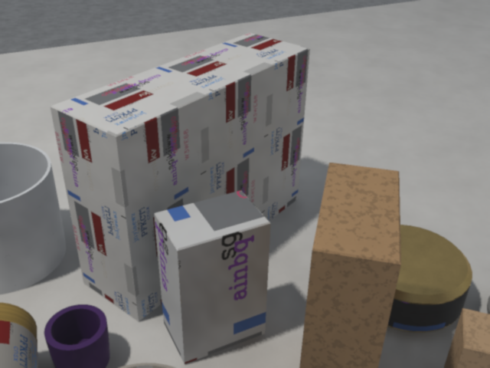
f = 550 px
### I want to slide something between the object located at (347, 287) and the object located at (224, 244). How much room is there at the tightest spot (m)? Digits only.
0.030

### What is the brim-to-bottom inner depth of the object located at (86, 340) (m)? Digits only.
0.026

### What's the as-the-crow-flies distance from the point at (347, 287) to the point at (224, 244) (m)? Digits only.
0.092

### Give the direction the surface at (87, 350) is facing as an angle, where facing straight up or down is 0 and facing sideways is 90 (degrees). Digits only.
89

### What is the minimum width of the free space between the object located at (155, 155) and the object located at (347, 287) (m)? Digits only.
0.098

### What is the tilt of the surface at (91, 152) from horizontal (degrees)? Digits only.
90

